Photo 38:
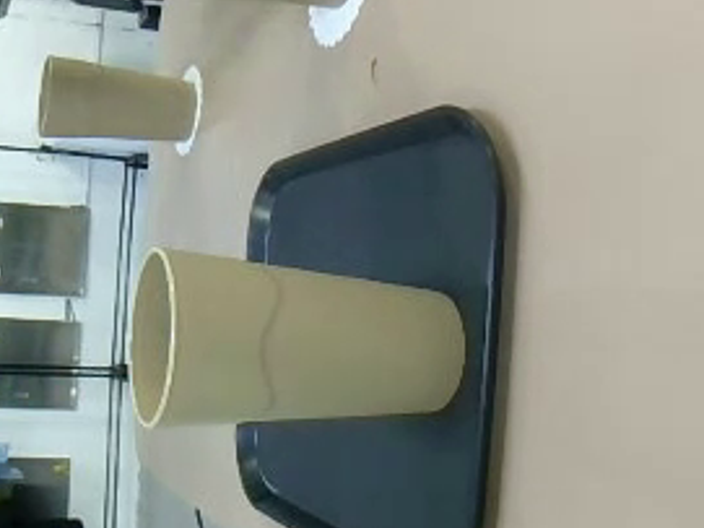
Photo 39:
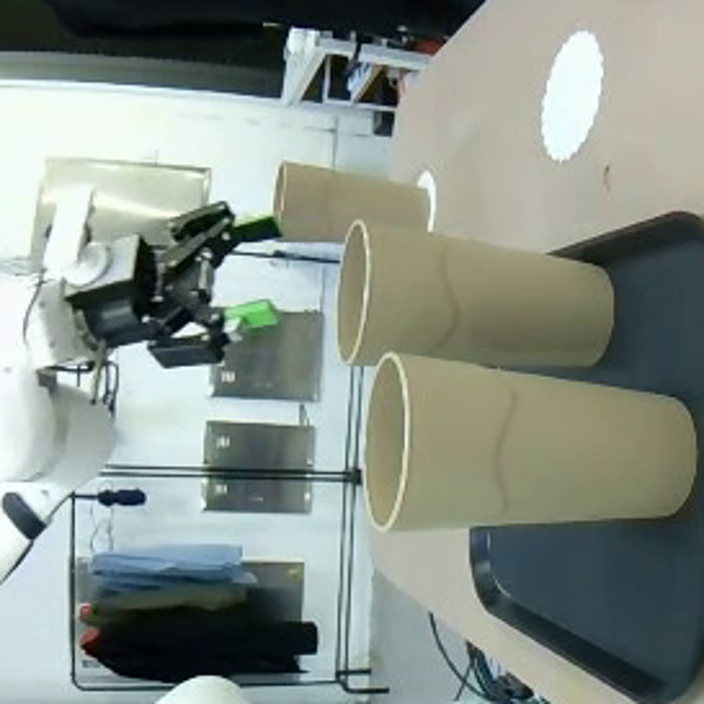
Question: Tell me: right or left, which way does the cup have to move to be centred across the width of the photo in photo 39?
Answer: left

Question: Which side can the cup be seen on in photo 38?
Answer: left

